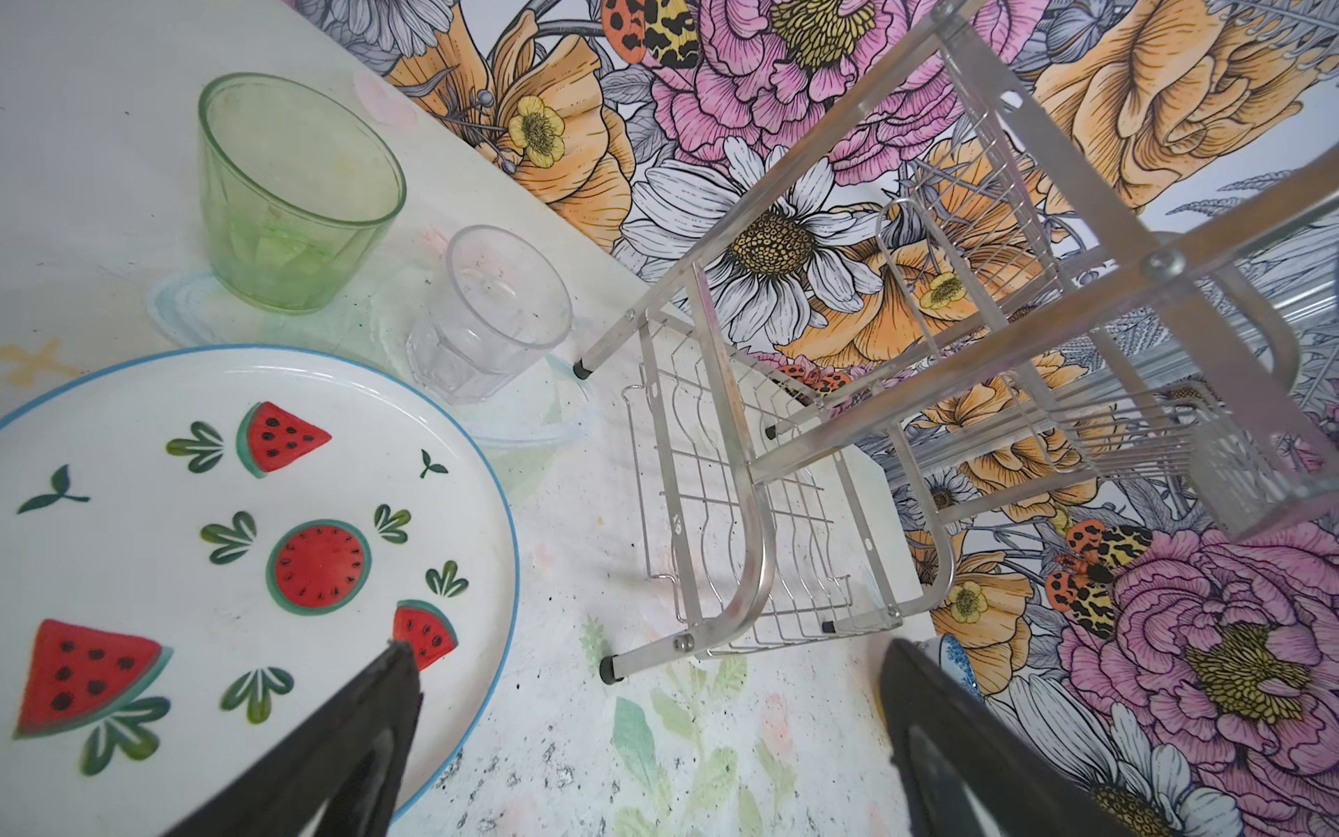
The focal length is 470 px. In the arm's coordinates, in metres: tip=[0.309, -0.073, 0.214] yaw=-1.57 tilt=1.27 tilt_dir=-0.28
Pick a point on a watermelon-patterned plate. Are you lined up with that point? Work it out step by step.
Watermelon-patterned plate: pixel (253, 513)
Going straight down, the gripper lands at: (342, 759)
Gap right in the picture ≈ -0.073 m
Gap up in the picture ≈ 0.079 m
Picture right, in the arm's axes = (cos(yaw), sin(yaw)) = (cos(-1.57), sin(-1.57)) = (0.001, -1.000)
Picture up, in the arm's axes = (-sin(yaw), cos(yaw)) = (1.000, 0.001)
Move = gap right × picture right + gap up × picture up = -0.073 × (0.001, -1.000) + 0.079 × (1.000, 0.001) = (0.079, 0.073) m
Target = tip + move = (0.309, -0.073) + (0.079, 0.073) = (0.388, 0.000) m
Length of the move = √(0.079² + 0.073²) = 0.108 m
Lined up (within 0.02 m)? 0.108 ≥ 0.02, so no
